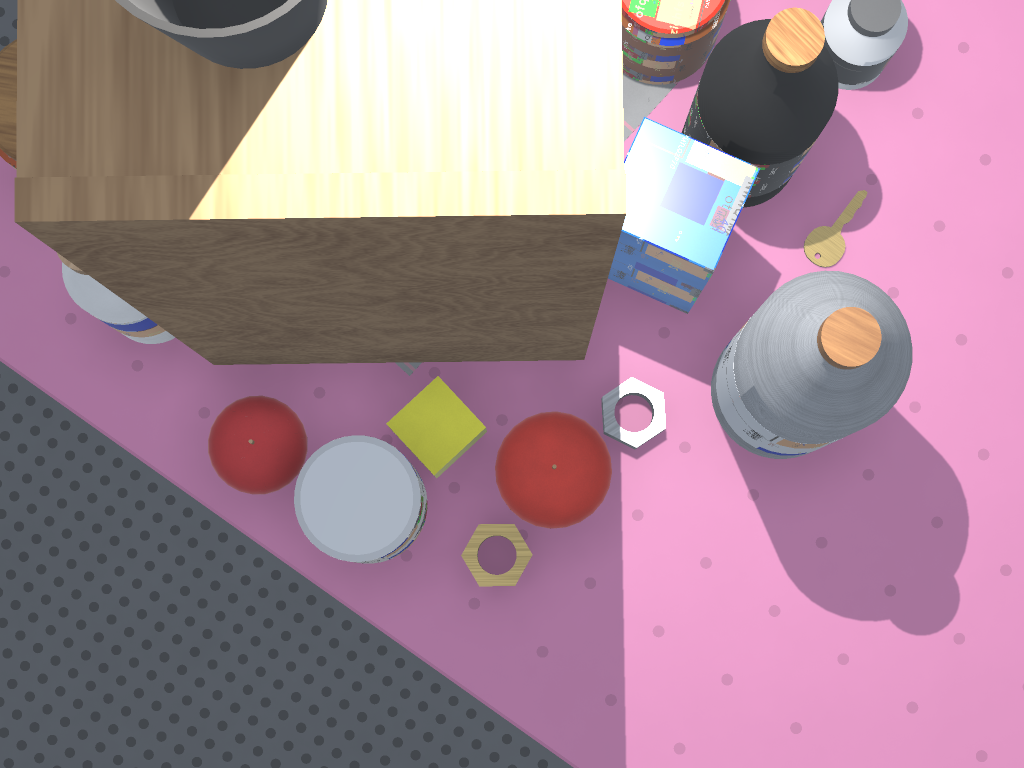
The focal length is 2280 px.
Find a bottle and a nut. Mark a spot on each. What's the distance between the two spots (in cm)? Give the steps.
Bottle: at (766, 97), depth ≈ 122.7 cm
Nut: at (480, 538), depth ≈ 141.8 cm
Offset across the image ≈ 29.5 cm
Depth offset = 141.8 − 122.7 = 19.1 cm
Straight-line distance = √(offset across the image² + depth offset²) = √(29.5² + 19.1²) = 35.1 cm
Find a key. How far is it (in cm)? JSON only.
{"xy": [831, 236], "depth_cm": 145.1}
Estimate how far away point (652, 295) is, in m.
1.439
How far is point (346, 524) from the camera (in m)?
1.330
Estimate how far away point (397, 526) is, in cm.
133.0
